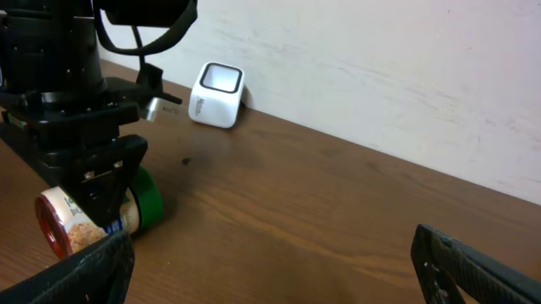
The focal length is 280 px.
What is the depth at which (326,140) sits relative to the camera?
58.1 centimetres

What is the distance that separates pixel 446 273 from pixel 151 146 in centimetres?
40.8

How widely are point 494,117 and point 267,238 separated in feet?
1.62

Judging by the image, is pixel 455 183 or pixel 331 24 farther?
pixel 455 183

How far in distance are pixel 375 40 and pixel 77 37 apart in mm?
476

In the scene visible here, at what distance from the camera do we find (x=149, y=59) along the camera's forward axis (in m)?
0.64

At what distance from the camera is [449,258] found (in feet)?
0.25

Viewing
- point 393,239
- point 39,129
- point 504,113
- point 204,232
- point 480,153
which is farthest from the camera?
point 480,153

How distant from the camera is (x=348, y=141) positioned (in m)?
0.60

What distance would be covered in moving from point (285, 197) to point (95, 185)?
24.4 centimetres

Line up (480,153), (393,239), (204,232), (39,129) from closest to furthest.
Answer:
1. (39,129)
2. (204,232)
3. (393,239)
4. (480,153)

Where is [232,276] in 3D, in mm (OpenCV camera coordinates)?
(-37, 121, 268)

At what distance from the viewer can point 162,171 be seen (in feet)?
1.22

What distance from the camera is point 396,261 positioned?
0.34 meters

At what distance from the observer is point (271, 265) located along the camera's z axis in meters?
0.29

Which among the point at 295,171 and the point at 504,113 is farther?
the point at 504,113

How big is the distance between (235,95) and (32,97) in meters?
0.34

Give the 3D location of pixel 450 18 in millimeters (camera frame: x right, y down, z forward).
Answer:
(304, -226, 465)

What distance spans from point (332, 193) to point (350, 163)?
120 mm

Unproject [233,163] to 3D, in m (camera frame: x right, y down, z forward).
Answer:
(-0.057, 0.018, 0.428)

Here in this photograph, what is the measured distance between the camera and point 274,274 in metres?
0.28

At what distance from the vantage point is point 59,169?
6.62 inches

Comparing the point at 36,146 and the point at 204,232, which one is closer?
the point at 36,146
